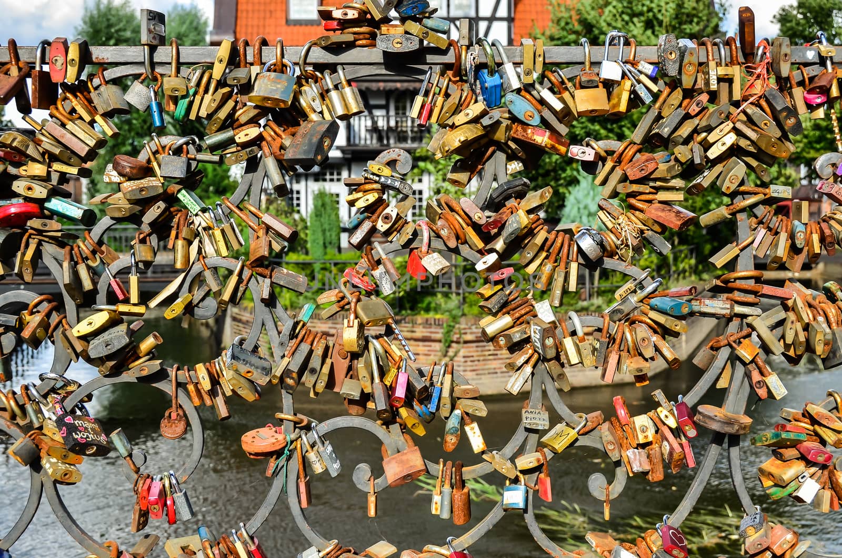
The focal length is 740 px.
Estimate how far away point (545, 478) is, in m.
2.230
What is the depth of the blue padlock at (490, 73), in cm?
210.0
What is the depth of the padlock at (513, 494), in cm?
219.5
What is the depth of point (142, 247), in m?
2.158
